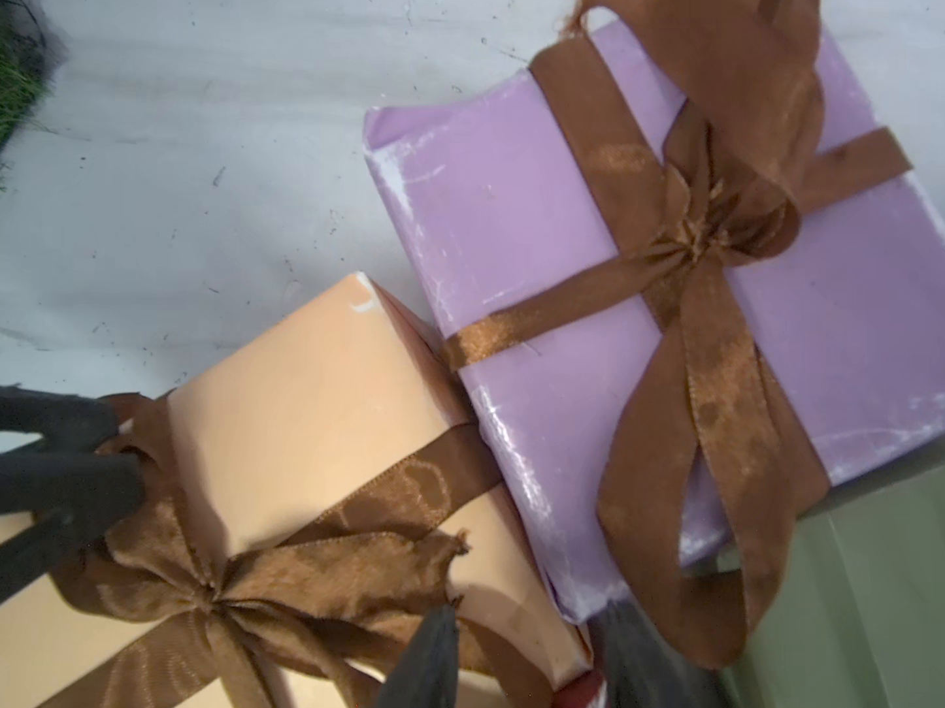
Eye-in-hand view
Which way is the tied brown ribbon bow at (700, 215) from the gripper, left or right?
right
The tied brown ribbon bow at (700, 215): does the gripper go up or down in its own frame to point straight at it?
up
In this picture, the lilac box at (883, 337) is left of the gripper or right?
right
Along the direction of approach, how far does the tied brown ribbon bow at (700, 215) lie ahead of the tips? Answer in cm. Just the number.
5.4
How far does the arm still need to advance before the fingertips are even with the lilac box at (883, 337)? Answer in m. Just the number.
0.043
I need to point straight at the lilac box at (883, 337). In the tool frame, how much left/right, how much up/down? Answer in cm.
right: 9.0 and up: 4.7
